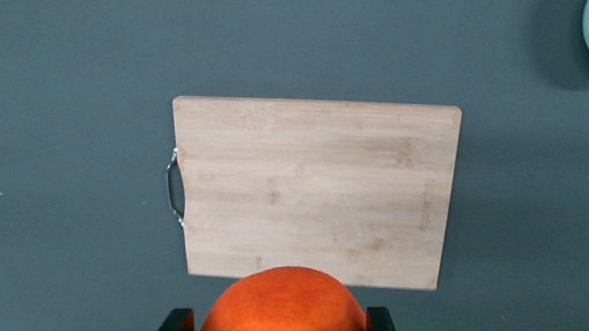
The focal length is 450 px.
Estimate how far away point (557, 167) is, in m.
0.525
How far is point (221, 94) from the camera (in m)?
0.527
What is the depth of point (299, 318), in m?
0.143
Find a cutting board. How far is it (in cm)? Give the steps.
Position in the image: (332, 186)
Edge pixels: (184, 186), (449, 198)
Span in the image = √((449 - 184)² + (198 - 186)²) = 265 px
Real span ≈ 32.4 cm
Distance from the camera = focal length × real span / span in the image = 450 × 32.4 / 265 = 55.0 cm
